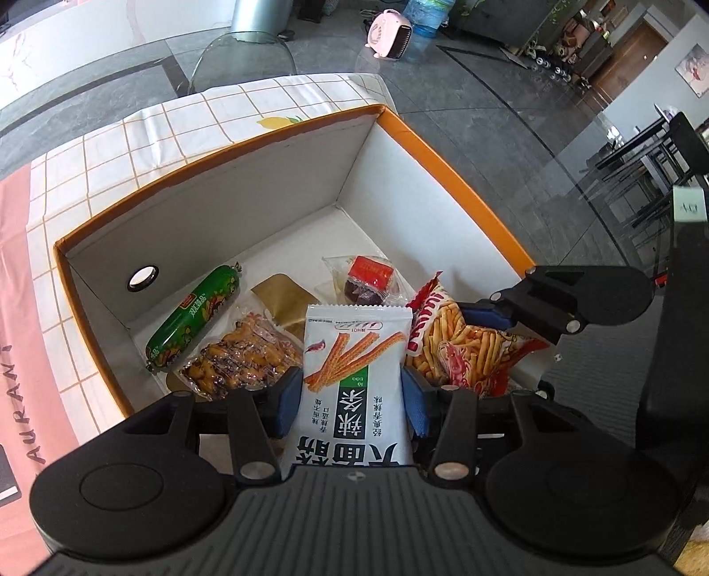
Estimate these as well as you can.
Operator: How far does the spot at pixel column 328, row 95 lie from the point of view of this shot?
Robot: I'd estimate 36 cm.
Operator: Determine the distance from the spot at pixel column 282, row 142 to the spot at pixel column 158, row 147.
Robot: It comes to 18 cm.
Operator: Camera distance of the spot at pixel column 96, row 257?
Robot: The camera is 12 cm from the spot at pixel column 96, row 257.
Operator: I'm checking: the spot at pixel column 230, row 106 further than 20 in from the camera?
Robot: no
